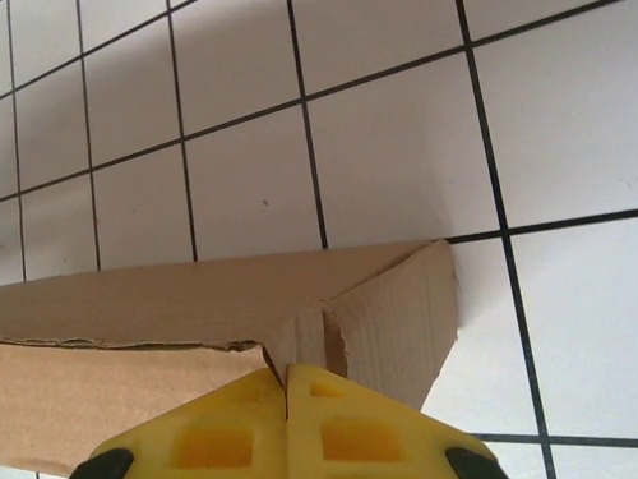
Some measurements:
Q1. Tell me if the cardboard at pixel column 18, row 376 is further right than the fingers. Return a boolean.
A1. False

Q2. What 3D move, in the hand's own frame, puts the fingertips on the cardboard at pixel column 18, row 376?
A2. 0.082 metres left; 0.043 metres down; 0.047 metres forward

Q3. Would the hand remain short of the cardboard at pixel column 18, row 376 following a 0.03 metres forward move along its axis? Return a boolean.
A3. True

